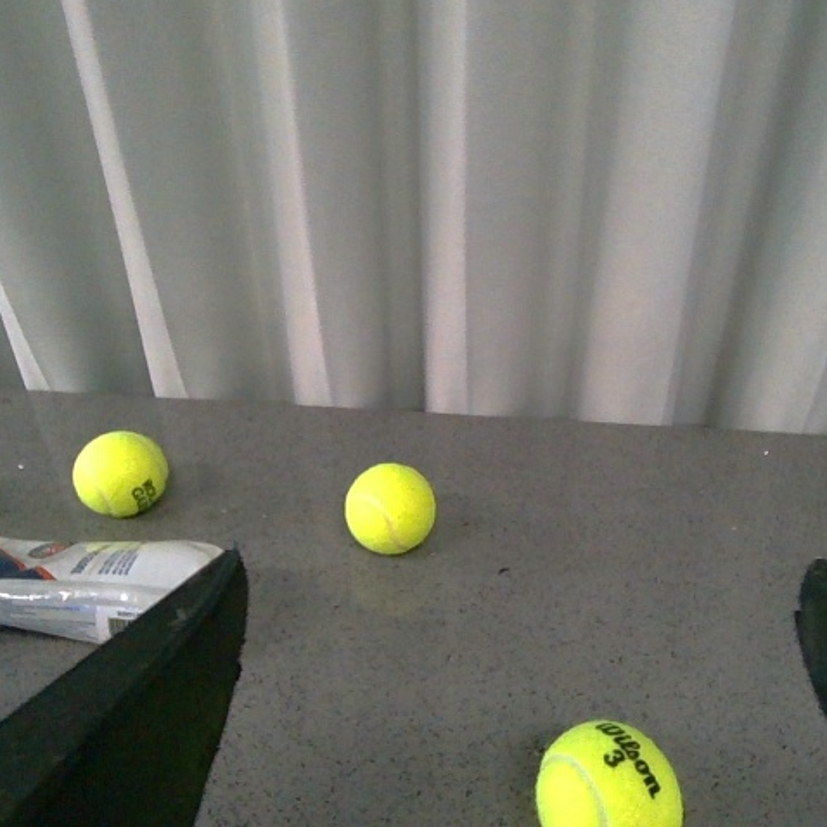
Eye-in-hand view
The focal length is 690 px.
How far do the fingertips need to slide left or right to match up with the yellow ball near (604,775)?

5.8 centimeters to the right.

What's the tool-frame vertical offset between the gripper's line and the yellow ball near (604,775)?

Estimate: 21.9 centimeters down.

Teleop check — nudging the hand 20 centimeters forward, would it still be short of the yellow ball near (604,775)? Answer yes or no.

No.

